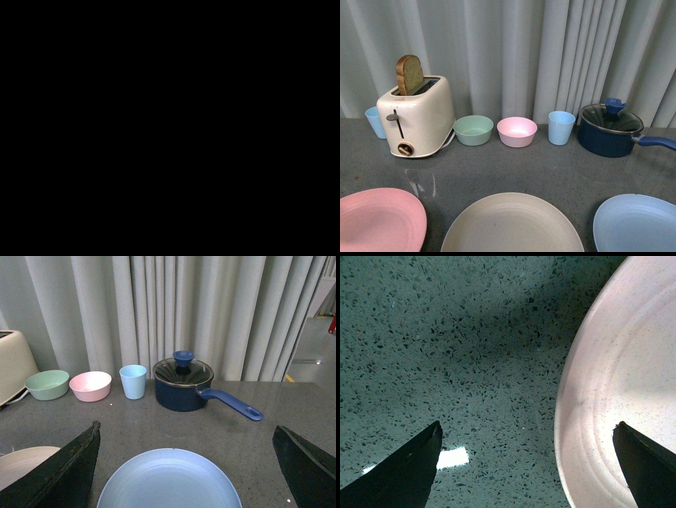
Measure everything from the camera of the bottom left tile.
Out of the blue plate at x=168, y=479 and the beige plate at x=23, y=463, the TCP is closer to the blue plate.
